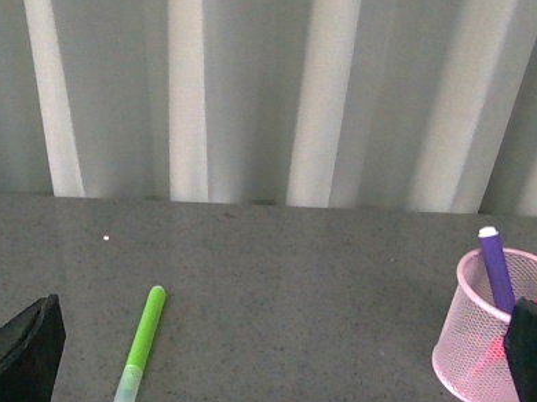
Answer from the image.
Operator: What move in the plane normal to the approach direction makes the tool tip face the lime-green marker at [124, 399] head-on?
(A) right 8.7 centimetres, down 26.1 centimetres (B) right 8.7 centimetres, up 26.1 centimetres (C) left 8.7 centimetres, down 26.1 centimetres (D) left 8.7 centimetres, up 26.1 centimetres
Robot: (C)
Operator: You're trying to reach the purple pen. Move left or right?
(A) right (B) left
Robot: (A)
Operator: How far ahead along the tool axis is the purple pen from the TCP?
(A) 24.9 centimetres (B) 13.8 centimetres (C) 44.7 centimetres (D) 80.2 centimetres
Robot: (A)
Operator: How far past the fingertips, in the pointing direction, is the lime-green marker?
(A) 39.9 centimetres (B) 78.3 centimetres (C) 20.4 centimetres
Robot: (C)
